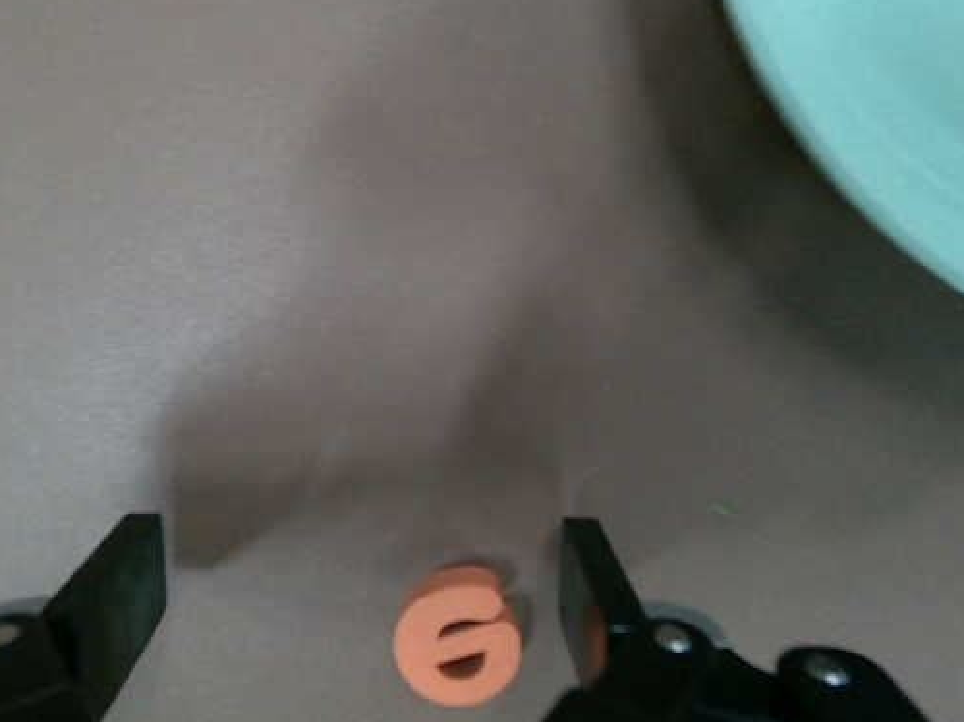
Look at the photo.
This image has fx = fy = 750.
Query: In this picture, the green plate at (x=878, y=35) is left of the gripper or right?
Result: right
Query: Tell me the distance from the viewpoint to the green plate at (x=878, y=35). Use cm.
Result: 13.4
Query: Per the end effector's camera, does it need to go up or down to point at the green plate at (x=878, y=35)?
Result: up
